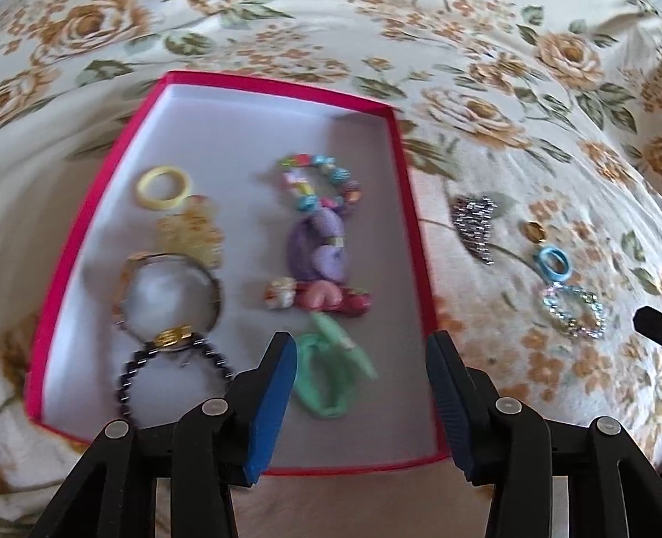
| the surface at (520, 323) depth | 22 cm |
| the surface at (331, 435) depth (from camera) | 17 cm |
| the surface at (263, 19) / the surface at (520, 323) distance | 48 cm |
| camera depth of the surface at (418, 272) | 21 cm |
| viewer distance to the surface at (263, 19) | 39 cm |
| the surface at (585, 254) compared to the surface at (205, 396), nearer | the surface at (205, 396) |
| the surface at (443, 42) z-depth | 46 cm |
